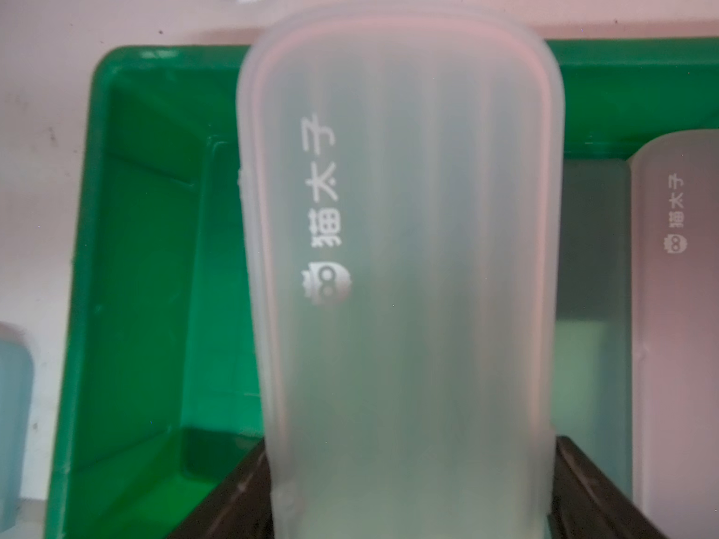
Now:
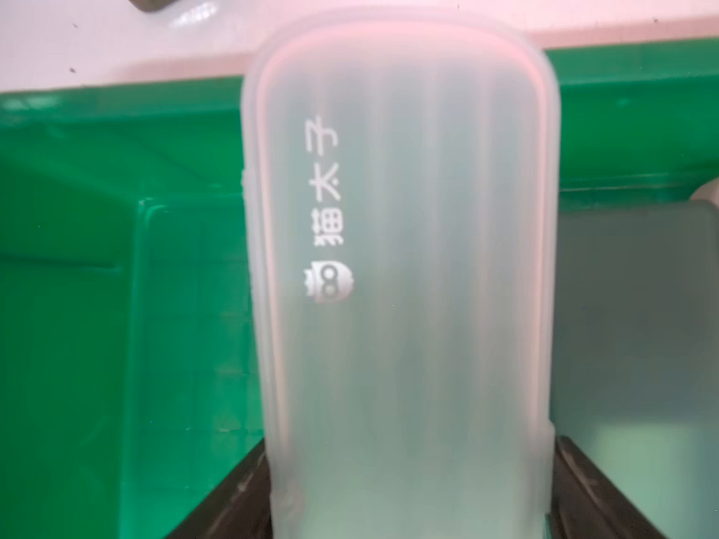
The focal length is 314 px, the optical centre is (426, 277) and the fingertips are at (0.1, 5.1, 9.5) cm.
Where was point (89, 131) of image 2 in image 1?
[193, 76]
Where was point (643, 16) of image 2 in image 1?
[606, 17]
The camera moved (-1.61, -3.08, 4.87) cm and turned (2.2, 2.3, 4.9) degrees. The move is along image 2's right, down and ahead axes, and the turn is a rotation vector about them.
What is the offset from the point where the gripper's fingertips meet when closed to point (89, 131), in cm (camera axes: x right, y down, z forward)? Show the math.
Match in image 1: (193, 76)
Lens distortion: small
With the camera's turn undone = (193, 76) rotated by (-2.2, -2.3, -4.9) degrees = (162, 108)
Parallax in x = 162 - 89 = 73 px
Pixels from centre = 162 - 426 = -264 px
Depth = (focal length · move right - pixels from centre · move ahead) / parallax = (314 · (-1.61) - (-264) · 4.87) / 73 = (-505.54 - (-1285.68)) / 73 = 780.14 / 73 = 10.7 cm
Right of the camera ≈ -11.5 cm
Down from the camera ≈ -4.7 cm
From the fingertips = (right, down, depth) - fingertips = (-11.5, -4.7, 10.7) - (0.1, 5.1, 9.5) = (-11.6, -9.8, 1.2) cm
Between the fingers? no
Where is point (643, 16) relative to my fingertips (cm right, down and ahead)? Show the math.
Match in image 1: (606, 17)
Lens distortion: small
With the camera's turn undone = (606, 17) rotated by (-2.2, -2.3, -4.9) degrees = (563, 29)
Parallax in x = 563 - 643 = -80 px
Pixels from centre = 563 - 426 = 137 px
Depth = (focal length · move right - pixels from centre · move ahead) / parallax = (314 · (-1.61) - 137 · 4.87) / (-80) = (-505.54 - 667.19) / (-80) = -1172.73 / (-80) = 14.7 cm
Right of the camera ≈ 10.2 cm
Down from the camera ≈ -11.4 cm
From the fingertips = (right, down, depth) - fingertips = (10.2, -11.4, 14.7) - (0.1, 5.1, 9.5) = (10.1, -16.5, 5.2) cm
Between the fingers? no
